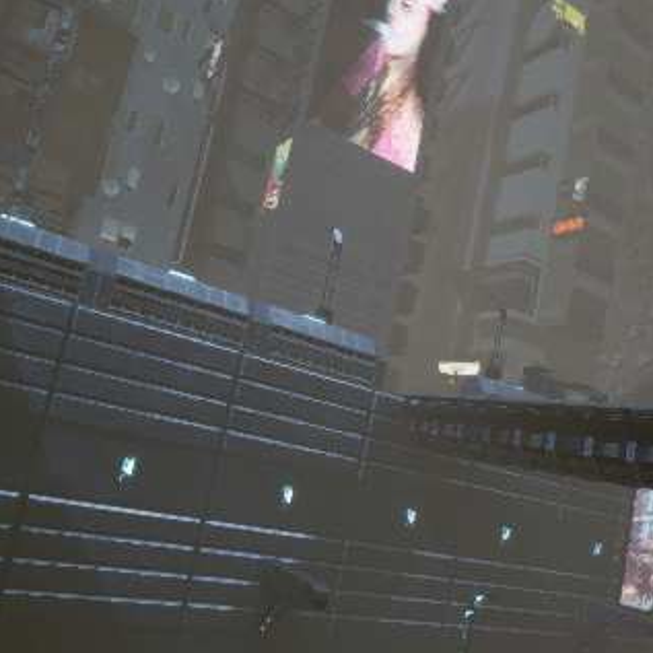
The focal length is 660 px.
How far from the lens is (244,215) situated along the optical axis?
3992cm

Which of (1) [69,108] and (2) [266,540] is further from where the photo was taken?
(1) [69,108]

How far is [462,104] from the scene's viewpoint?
244ft

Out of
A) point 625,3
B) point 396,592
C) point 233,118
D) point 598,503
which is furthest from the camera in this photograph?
point 625,3

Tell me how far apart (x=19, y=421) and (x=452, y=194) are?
5873 cm

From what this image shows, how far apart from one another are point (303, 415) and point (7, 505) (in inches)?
414

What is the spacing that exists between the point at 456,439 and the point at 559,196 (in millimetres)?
44436

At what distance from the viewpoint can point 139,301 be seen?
863 inches

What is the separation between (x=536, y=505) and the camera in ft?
102

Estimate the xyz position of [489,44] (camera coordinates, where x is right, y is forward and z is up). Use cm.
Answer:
(1716, 7323, 2994)

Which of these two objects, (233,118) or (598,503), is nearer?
(598,503)

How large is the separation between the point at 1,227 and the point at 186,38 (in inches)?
825

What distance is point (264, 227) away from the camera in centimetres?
3813

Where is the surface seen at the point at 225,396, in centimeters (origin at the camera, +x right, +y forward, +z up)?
(-361, 2294, -252)

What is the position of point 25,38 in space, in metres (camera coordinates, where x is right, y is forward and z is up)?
(-14.65, 31.93, 13.88)

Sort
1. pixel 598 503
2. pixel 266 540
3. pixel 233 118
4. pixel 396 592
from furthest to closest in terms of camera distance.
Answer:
1. pixel 233 118
2. pixel 598 503
3. pixel 396 592
4. pixel 266 540

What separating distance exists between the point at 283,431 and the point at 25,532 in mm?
9242

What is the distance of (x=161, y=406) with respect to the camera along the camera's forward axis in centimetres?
2168

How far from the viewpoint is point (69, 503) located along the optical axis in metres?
19.9

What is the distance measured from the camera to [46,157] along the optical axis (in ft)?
119

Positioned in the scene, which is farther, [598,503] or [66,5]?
[598,503]

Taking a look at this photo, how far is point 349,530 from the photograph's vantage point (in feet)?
84.2

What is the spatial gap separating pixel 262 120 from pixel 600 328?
123 feet
